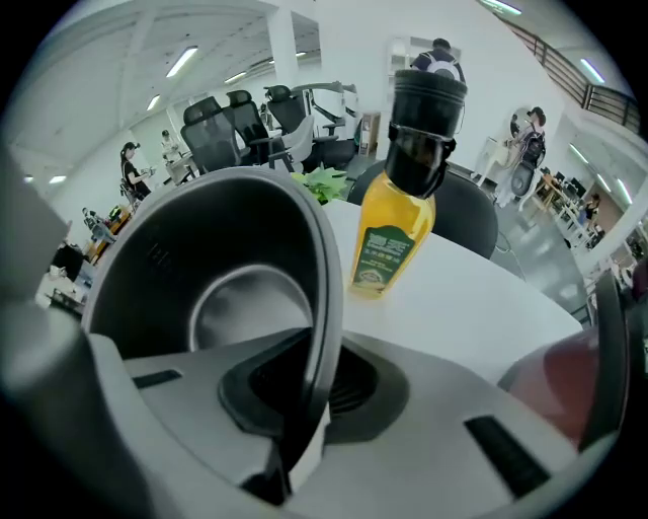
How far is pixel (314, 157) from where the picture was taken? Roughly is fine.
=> 4 ft
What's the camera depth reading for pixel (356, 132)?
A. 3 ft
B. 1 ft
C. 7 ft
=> C. 7 ft
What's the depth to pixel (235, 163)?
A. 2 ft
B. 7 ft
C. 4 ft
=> C. 4 ft
